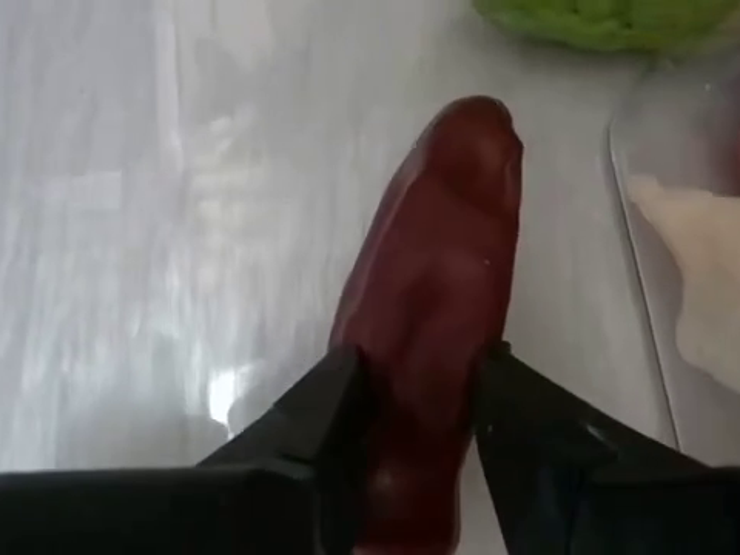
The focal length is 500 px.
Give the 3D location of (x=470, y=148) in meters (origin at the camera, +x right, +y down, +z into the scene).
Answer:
(0.021, -0.027, 0.104)

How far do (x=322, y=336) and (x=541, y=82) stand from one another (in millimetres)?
103

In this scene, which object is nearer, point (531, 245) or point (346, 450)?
point (346, 450)

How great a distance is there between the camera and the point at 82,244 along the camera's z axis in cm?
13.1

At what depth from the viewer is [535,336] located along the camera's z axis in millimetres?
137

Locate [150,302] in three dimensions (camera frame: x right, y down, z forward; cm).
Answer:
(-5.7, 0.7, 12.9)

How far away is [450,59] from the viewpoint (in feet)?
0.50

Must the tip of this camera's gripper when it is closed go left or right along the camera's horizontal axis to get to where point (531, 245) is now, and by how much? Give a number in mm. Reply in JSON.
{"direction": "right", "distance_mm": 36}

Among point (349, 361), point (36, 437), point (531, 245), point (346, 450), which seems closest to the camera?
point (346, 450)

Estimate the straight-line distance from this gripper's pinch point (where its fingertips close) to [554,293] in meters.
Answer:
0.05

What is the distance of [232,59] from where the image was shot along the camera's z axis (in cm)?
14.6

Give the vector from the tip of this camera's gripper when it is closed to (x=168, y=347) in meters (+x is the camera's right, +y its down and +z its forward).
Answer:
(-0.062, -0.002, 0.018)

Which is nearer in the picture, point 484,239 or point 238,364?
point 484,239

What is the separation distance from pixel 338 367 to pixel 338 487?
0.088 feet

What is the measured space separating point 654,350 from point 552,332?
0.100 ft

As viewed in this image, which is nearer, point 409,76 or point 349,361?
point 349,361

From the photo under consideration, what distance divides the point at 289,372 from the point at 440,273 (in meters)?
0.05

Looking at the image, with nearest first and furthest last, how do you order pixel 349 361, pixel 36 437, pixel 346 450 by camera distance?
pixel 346 450 < pixel 349 361 < pixel 36 437

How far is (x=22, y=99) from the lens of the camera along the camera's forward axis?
137 millimetres

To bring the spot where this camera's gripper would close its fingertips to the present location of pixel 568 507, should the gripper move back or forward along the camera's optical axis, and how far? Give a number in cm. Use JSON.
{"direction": "back", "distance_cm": 4.8}

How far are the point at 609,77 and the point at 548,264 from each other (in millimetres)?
66

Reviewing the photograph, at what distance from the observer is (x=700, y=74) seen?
0.526 feet

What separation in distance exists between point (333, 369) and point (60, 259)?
0.09 meters

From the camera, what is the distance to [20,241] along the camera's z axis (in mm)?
129

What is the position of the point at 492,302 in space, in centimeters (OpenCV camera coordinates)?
(2.4, 0.5, 9.9)

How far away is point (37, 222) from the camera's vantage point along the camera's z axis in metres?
0.13

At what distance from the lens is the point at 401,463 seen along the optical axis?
0.313ft
